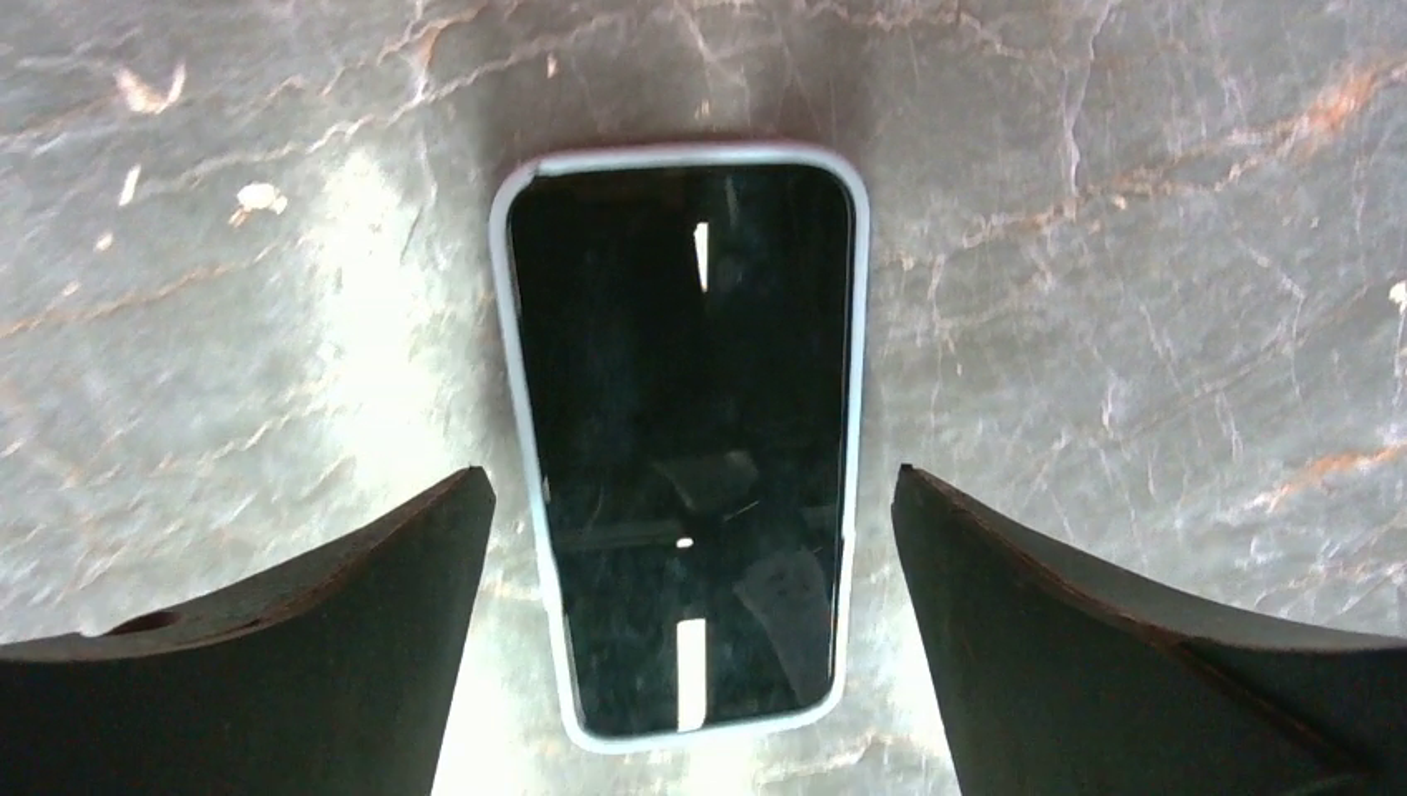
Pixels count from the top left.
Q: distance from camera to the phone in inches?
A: 5.6 inches.
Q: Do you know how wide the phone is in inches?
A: 3.0 inches.
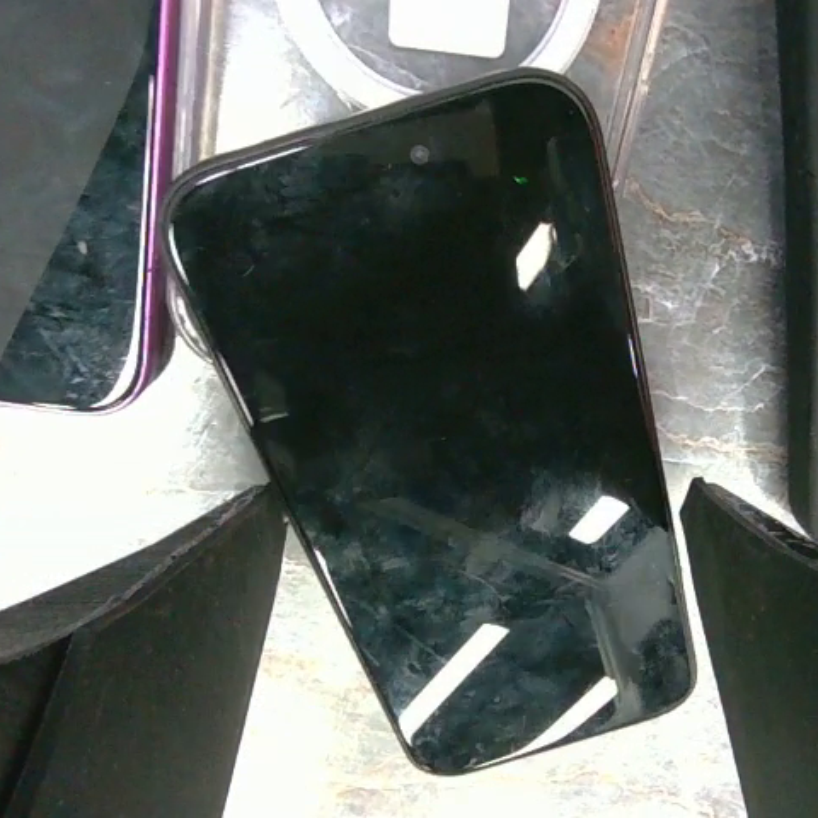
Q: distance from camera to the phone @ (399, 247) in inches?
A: 4.9 inches.
